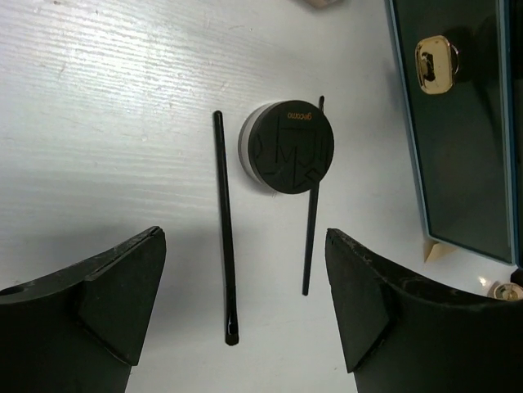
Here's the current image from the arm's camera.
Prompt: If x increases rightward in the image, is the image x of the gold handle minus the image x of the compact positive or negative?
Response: positive

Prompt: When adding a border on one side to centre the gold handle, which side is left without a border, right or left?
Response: left

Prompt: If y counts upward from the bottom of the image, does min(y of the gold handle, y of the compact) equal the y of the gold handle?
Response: no

